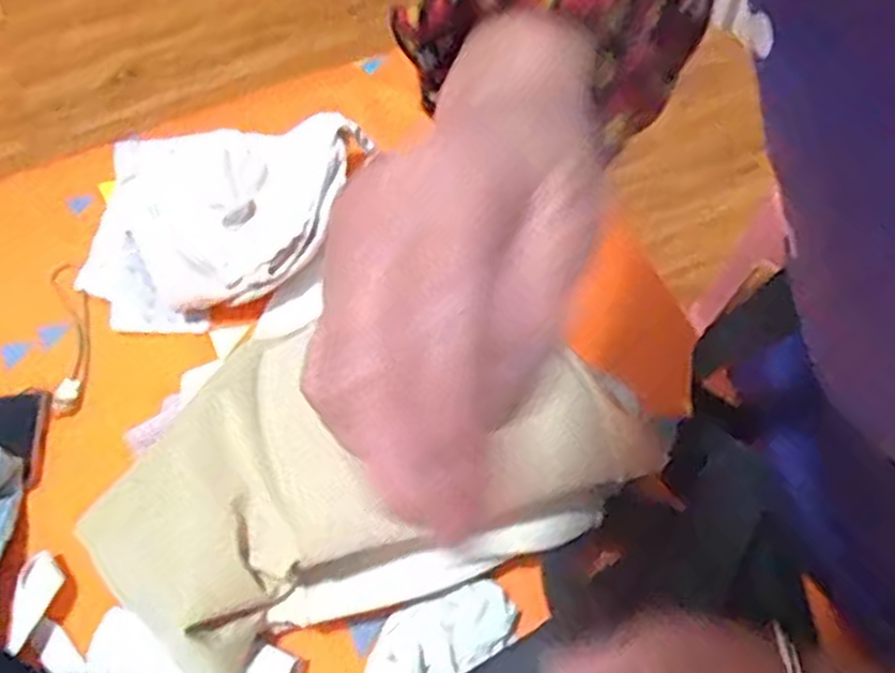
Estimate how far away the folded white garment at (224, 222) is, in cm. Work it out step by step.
Opposite edges: (76, 287), (373, 146)
Physical size: about 25.2 cm
Size in pixels = sqrt((373 - 76)^2 + (287 - 146)^2) = 329 px
Focal length: about 840 px
Depth = focal length * physical size / size in pixels = 840 * 25.2 / 329 = 64.3 cm
